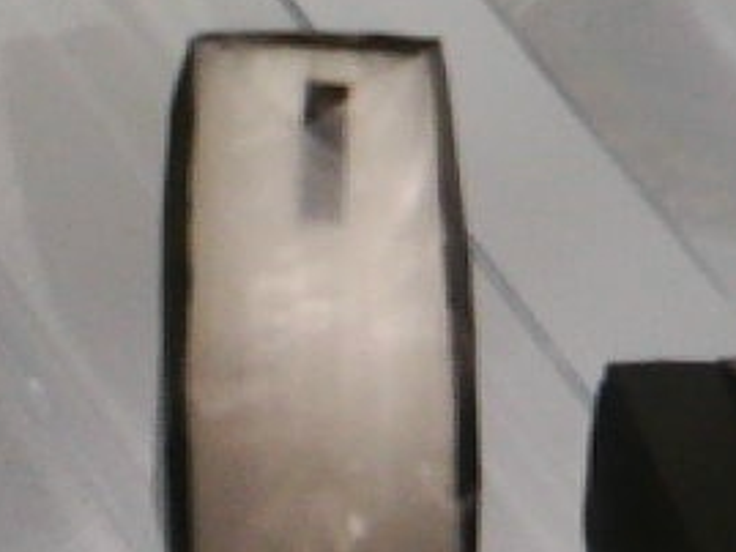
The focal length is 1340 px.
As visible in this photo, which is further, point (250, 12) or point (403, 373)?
point (250, 12)

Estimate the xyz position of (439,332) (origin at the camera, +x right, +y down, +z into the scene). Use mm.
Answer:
(6, 4, 112)

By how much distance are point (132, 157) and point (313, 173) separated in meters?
0.157

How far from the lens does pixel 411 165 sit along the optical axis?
0.113 metres

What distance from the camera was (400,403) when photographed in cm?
11.0

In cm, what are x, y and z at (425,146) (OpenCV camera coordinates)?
(0.5, -1.1, 11.4)

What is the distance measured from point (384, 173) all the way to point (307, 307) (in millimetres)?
13

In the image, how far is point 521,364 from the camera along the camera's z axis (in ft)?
0.893

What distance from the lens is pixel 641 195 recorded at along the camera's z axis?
282 mm

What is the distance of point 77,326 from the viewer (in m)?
0.257

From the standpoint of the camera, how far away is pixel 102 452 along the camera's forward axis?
255 millimetres

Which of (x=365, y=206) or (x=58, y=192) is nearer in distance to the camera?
(x=365, y=206)

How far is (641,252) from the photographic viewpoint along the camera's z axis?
0.920 feet

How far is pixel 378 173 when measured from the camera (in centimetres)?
11.3

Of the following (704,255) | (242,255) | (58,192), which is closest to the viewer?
(242,255)

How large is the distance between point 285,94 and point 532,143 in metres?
0.172

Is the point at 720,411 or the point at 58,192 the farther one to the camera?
the point at 58,192

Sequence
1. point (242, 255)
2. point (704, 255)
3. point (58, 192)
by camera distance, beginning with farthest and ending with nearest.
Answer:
point (704, 255) > point (58, 192) > point (242, 255)

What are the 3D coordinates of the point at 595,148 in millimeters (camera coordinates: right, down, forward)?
(46, -26, 282)

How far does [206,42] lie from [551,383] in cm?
17.1

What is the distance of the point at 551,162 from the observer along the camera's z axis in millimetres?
280

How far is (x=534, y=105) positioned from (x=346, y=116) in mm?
173
